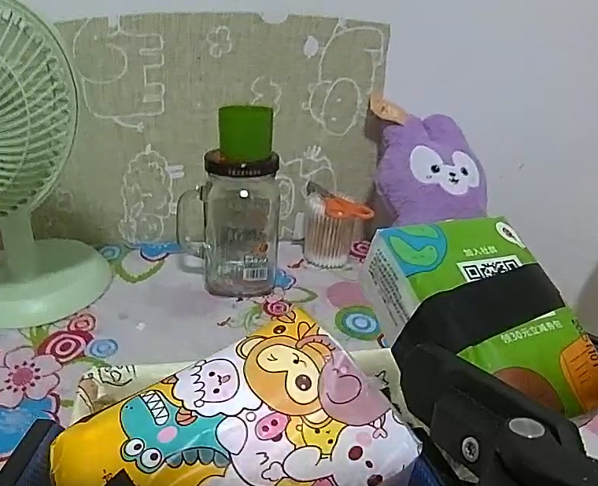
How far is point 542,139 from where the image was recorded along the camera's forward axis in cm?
63.8

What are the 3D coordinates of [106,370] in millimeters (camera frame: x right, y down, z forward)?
(-96, 64, 224)

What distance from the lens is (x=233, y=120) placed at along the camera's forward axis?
0.43m

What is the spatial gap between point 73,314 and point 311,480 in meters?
0.41

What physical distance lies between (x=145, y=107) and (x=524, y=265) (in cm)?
49.0

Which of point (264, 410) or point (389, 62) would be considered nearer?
point (264, 410)

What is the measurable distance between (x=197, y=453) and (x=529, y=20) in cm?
67.8

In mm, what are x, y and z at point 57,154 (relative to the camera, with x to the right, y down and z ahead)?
(-190, -75, 350)

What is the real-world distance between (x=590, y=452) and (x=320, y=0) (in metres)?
0.53

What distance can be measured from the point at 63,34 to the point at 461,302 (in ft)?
1.73

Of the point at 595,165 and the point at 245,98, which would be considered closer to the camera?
the point at 245,98

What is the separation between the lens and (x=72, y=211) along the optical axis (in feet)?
1.83

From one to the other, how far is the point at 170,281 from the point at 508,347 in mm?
440

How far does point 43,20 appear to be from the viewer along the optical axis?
292mm

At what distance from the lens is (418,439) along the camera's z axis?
0.314 feet

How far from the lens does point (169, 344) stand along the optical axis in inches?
16.12

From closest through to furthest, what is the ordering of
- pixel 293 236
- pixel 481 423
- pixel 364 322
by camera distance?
pixel 481 423 → pixel 364 322 → pixel 293 236

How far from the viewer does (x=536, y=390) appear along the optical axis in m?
0.11

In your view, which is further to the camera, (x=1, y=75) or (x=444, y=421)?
(x=1, y=75)

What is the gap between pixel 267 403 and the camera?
0.10 metres

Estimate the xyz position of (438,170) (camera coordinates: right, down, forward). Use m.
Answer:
(0.157, -0.083, 0.525)

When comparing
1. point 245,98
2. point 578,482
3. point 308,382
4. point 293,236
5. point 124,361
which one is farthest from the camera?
point 293,236

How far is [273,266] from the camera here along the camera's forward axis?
19.42 inches
